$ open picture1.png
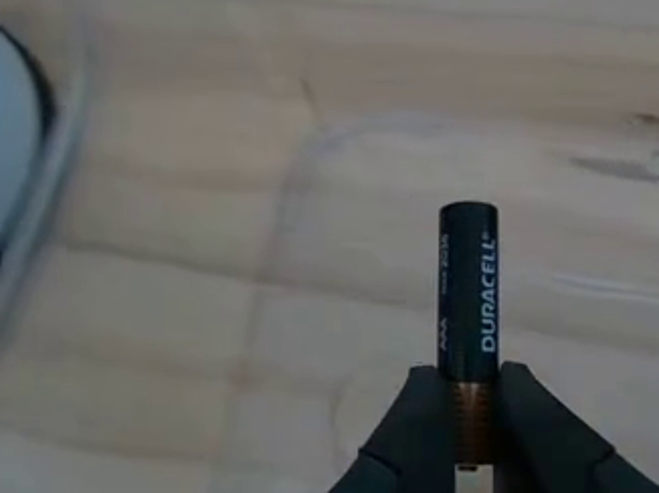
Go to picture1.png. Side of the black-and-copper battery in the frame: right.
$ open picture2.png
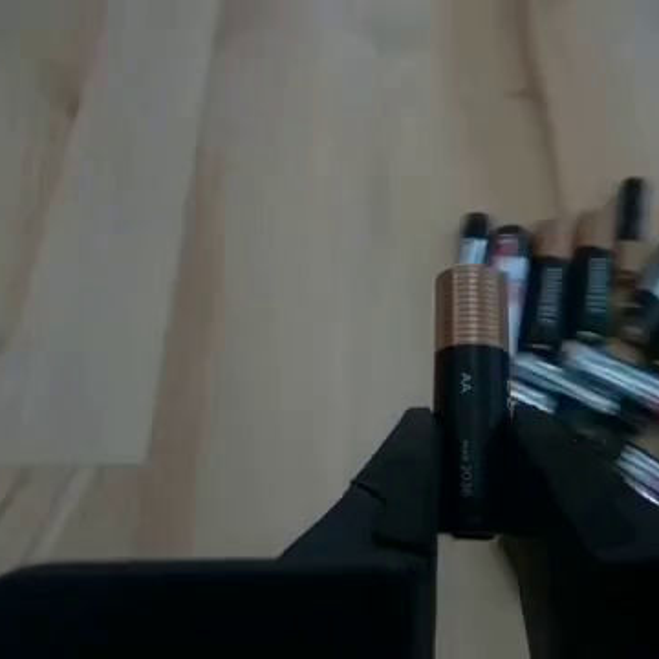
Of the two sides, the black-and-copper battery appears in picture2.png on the right.
